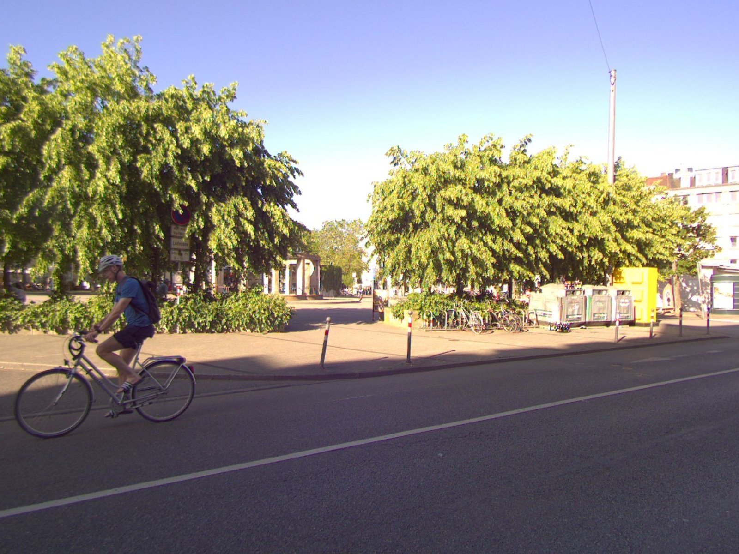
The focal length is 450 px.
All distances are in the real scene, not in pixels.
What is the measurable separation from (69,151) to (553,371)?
12.5 meters

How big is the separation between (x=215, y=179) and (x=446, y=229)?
7791mm

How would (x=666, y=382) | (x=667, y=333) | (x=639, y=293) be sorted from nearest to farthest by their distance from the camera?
(x=666, y=382) < (x=667, y=333) < (x=639, y=293)

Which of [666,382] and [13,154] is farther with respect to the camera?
[13,154]

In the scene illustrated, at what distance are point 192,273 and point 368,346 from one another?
6.68 meters

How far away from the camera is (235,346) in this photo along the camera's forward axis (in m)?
10.6

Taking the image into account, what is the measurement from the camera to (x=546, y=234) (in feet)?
58.9

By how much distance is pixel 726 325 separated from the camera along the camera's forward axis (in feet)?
66.1

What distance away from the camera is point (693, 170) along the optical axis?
7148cm

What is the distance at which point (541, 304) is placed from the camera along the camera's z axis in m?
17.8

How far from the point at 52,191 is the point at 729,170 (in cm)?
8485

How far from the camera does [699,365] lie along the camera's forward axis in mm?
9388

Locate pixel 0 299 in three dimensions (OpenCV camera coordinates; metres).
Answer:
(-9.97, 0.58, 11.81)

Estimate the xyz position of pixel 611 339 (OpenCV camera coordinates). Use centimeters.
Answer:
(727, 180, 1408)

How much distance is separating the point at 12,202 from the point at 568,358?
1436 centimetres

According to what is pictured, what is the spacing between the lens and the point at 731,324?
2114cm

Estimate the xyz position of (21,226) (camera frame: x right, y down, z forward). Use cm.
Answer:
(-920, -127, 1157)

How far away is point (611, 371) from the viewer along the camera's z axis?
28.0 ft

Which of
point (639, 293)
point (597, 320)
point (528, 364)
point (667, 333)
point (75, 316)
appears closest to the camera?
point (528, 364)

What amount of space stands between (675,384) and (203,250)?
12.3m

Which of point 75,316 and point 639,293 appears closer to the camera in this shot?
point 75,316

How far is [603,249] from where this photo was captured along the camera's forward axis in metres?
19.8

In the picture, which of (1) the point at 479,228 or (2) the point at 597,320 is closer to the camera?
(1) the point at 479,228
